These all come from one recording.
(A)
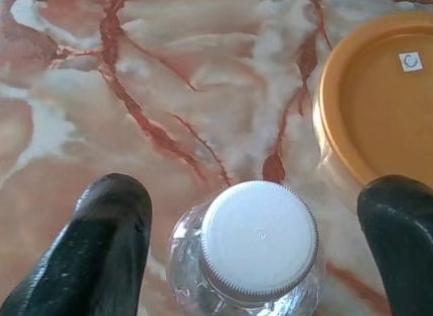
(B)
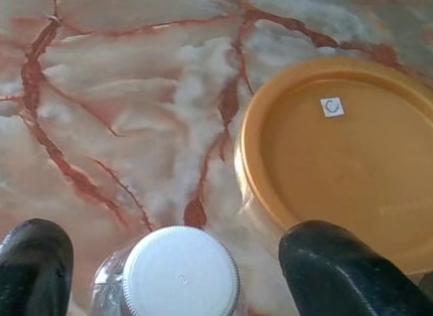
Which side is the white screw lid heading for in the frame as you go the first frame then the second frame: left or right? left
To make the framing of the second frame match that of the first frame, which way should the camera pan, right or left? left
